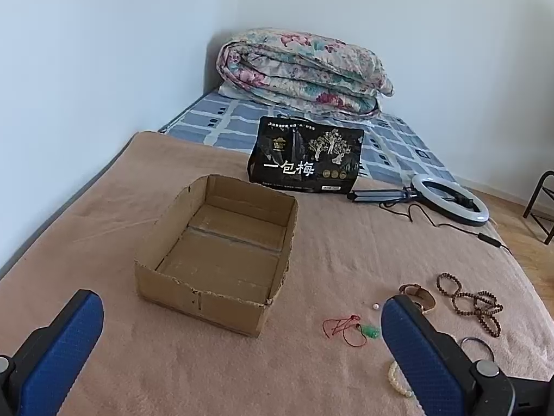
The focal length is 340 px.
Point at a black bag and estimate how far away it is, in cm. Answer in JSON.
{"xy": [297, 154], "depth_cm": 68.7}
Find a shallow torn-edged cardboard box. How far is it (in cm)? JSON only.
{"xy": [212, 260], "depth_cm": 48.1}
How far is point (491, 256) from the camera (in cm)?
60.1
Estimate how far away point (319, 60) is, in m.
1.240
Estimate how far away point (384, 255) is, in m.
0.560
